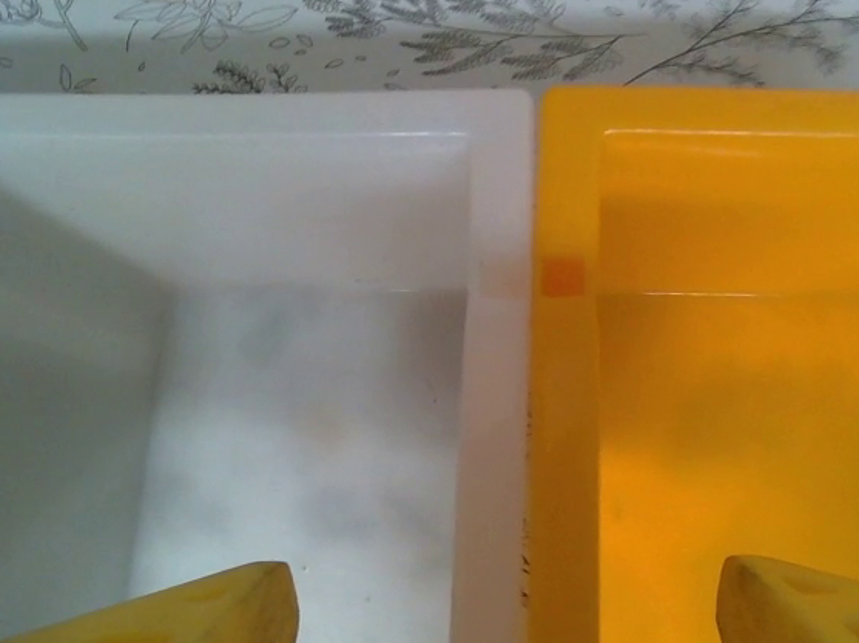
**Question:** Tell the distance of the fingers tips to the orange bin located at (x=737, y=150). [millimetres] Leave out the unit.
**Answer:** 86

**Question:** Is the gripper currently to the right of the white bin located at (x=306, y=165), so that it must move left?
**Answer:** yes

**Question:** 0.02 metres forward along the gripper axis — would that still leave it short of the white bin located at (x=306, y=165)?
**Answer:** yes

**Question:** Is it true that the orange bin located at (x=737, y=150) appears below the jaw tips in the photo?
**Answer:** no

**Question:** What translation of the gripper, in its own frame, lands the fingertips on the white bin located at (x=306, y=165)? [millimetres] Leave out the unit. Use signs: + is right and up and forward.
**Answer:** -38, 57, 49

